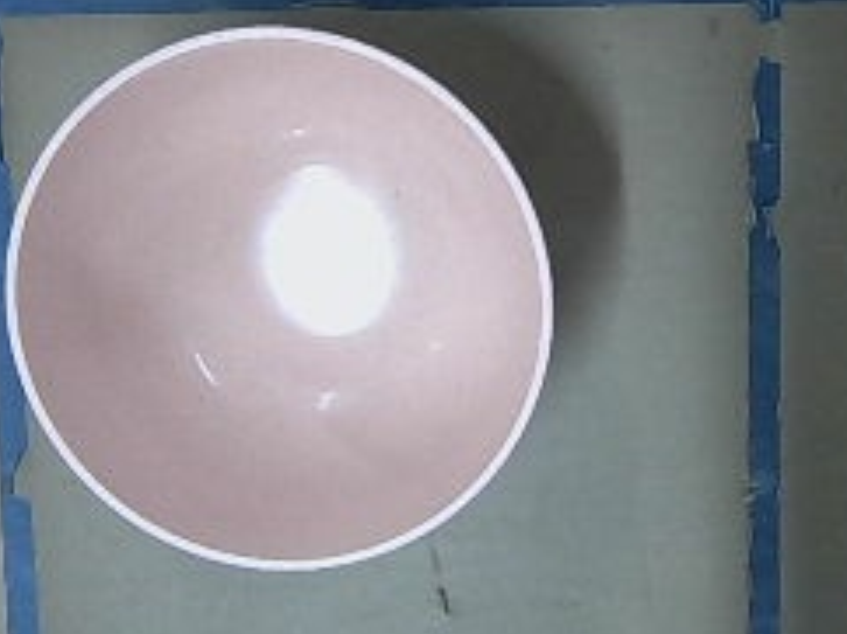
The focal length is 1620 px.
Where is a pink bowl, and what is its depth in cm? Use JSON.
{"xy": [278, 292], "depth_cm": 49.8}
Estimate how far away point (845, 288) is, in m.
0.500
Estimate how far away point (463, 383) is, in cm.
48.6
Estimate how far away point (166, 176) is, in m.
0.477
